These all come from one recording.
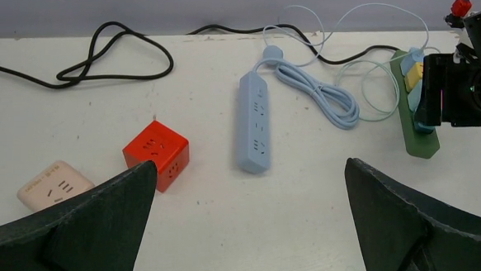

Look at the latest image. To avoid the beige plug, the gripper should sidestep right.
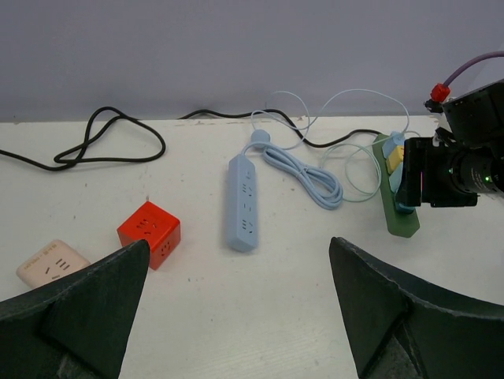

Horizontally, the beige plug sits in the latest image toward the left.
